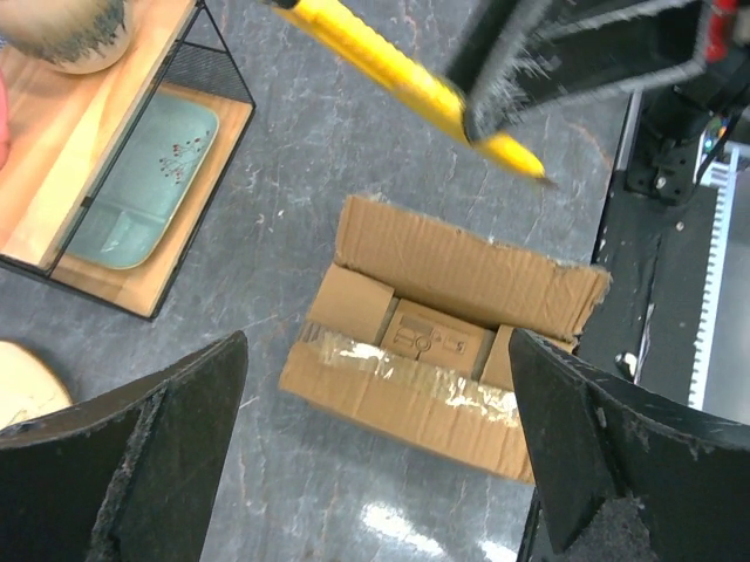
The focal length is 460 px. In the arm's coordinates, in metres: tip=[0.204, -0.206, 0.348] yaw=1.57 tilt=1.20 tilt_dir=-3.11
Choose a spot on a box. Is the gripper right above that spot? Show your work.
Box: at (410, 278)
Going straight down, the gripper lands at: (405, 393)
Offset right in the image ≈ 0.006 m
Offset up in the image ≈ 0.089 m
Image right, in the arm's axes = (cos(yaw), sin(yaw)) = (cos(1.57), sin(1.57)) = (0.001, 1.000)
Image up, in the arm's axes = (-sin(yaw), cos(yaw)) = (-1.000, 0.001)
Move = offset right * image right + offset up * image up = 0.006 * (0.001, 1.000) + 0.089 * (-1.000, 0.001) = (-0.089, 0.006) m
New position = tip + move = (0.204, -0.206) + (-0.089, 0.006) = (0.115, -0.200) m
Length of the move = sqrt((-0.089)^2 + 0.006^2) = 0.089 m
Lined up (within 0.02 m)? 0.089 >= 0.02, so no
